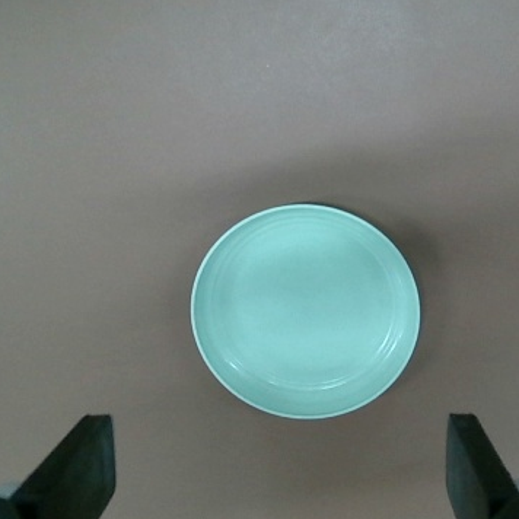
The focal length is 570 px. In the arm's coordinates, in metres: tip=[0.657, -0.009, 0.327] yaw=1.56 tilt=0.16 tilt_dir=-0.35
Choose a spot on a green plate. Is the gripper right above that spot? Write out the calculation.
Green plate: at (305, 302)
Where the gripper would land: (326, 193)
Error right in the picture ~ -0.019 m
Error up in the picture ~ -0.096 m
Picture right, in the arm's axes = (cos(yaw), sin(yaw)) = (cos(1.56), sin(1.56)) = (0.011, 1.000)
Picture up, in the arm's axes = (-sin(yaw), cos(yaw)) = (-1.000, 0.011)
Move = error right * picture right + error up * picture up = -0.019 * (0.011, 1.000) + (-0.096) * (-1.000, 0.011) = (0.096, -0.020) m
New position = tip + move = (0.657, -0.009) + (0.096, -0.020) = (0.753, -0.029) m
Length of the move = sqrt(0.096**2 + (-0.020)**2) = 0.098 m
Lined up (within 0.02 m)? 0.098 >= 0.02, so no
